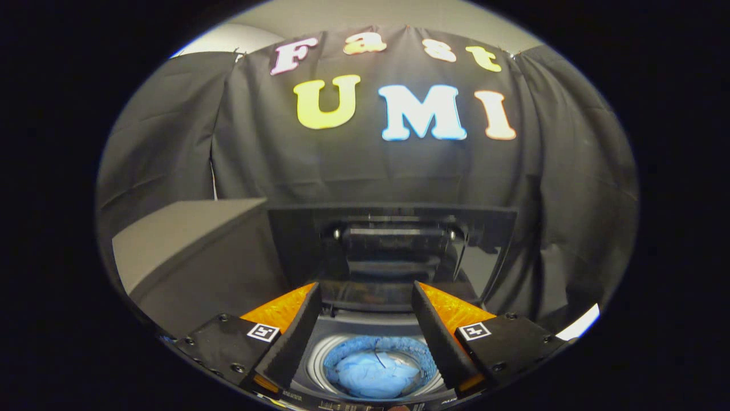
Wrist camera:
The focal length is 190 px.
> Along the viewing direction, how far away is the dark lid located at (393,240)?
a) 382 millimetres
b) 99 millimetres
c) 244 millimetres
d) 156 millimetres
c
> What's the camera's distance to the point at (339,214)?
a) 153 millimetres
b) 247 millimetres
b
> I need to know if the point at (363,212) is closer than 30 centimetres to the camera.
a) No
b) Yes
b
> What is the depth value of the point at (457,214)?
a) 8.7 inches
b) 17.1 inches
a
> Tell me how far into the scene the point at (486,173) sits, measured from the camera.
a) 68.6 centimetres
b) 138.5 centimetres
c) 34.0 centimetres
a
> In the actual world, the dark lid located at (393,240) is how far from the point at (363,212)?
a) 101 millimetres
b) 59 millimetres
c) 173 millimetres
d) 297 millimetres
b
